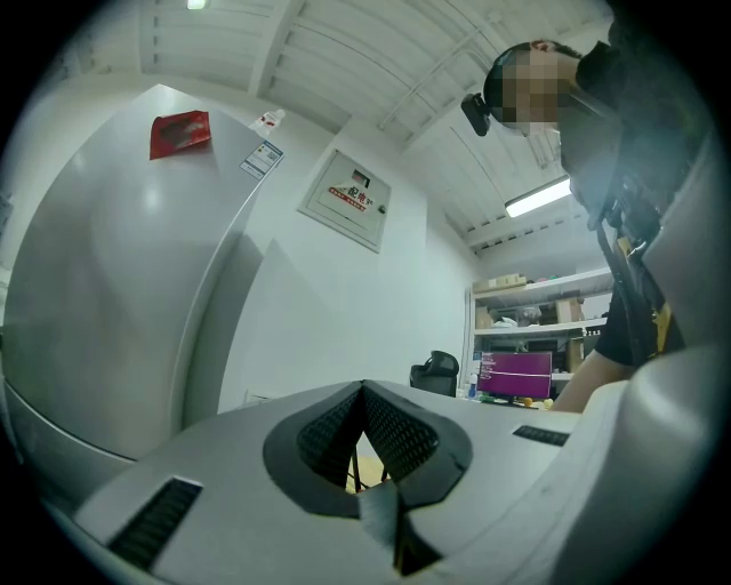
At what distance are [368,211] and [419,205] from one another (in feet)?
1.970

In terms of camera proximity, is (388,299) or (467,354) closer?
(388,299)

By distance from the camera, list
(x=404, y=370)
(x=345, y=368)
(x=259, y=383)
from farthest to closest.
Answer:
(x=404, y=370), (x=345, y=368), (x=259, y=383)

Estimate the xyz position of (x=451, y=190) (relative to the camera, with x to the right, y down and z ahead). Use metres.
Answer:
(1.004, -1.198, 1.703)

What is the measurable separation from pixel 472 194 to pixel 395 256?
5.189ft

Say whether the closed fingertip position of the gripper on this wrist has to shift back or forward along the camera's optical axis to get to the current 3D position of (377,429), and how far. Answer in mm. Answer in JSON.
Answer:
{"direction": "back", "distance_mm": 26}

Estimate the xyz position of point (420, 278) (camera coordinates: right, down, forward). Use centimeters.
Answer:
(37.6, -10.3, 112.6)

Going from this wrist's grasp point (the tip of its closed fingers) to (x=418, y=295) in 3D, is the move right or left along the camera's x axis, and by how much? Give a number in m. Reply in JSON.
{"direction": "right", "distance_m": 0.336}

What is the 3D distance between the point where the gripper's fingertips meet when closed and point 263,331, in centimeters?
60.8

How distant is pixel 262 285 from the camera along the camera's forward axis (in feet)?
1.959

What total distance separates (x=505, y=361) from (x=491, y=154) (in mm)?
1925

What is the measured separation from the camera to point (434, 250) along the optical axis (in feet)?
5.463

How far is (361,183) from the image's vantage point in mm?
958

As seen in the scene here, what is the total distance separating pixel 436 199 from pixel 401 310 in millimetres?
1690

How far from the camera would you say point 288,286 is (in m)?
0.653

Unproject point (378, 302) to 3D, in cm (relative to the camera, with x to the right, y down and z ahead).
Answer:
(7.1, 4.6, 89.1)

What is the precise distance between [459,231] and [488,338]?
5.033ft

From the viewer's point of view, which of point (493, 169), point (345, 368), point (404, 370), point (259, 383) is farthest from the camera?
point (493, 169)

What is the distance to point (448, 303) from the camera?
165.9cm

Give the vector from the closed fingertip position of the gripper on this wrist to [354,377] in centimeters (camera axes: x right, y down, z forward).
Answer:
(-5.5, 33.6, 64.0)

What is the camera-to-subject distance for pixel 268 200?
0.851 m

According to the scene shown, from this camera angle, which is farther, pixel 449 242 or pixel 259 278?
pixel 449 242

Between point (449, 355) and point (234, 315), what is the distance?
52.32 inches

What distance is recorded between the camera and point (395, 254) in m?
1.019

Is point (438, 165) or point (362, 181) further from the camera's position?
point (438, 165)

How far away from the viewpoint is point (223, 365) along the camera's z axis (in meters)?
0.619

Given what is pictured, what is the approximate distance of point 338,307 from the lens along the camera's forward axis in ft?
2.496
